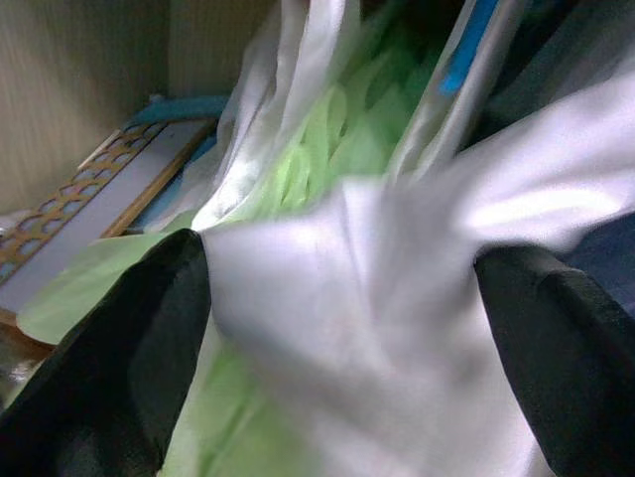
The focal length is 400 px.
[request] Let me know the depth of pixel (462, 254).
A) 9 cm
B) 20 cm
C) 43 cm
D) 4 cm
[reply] A)
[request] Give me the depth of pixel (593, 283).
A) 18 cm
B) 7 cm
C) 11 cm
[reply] B)
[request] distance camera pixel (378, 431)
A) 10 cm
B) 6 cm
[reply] A)
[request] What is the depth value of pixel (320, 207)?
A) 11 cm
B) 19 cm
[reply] A)
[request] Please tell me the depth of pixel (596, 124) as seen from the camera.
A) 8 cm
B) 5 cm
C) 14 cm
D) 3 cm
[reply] A)
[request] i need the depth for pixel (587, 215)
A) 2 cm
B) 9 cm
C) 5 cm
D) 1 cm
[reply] B)
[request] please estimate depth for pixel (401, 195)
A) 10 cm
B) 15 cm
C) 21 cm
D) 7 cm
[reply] A)
